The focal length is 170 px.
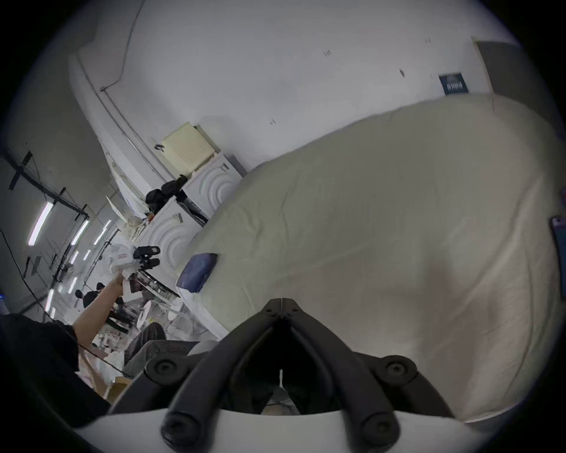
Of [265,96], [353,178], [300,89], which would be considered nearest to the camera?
[353,178]

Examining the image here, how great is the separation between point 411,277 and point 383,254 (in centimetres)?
6.3

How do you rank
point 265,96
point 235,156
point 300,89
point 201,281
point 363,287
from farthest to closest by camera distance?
point 235,156 → point 265,96 → point 300,89 → point 201,281 → point 363,287

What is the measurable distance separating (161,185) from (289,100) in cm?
180.8

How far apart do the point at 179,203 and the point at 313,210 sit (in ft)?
3.796

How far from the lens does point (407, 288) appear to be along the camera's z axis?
18.4cm

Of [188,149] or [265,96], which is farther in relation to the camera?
[188,149]

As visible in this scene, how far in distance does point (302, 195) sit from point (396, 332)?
1.512 feet

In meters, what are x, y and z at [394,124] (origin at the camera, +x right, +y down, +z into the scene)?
(0.477, -0.439, 0.525)

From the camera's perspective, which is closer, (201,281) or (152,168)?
(201,281)

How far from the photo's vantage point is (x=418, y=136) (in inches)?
14.52

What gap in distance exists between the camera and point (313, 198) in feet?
1.627

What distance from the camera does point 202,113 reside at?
4.170 ft

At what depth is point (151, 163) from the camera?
1605 mm

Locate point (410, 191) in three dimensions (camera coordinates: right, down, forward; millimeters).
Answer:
(268, -75, 283)

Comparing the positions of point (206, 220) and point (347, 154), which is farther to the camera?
point (206, 220)

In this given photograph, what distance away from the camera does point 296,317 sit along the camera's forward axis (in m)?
0.082

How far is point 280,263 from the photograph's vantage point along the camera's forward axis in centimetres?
39.0

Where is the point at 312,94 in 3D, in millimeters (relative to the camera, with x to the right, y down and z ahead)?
(192, -856, 852)

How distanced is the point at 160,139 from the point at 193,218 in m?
1.515

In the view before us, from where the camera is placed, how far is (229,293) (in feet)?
1.400

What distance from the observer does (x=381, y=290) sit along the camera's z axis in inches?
8.28

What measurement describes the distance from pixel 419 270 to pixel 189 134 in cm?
187.6
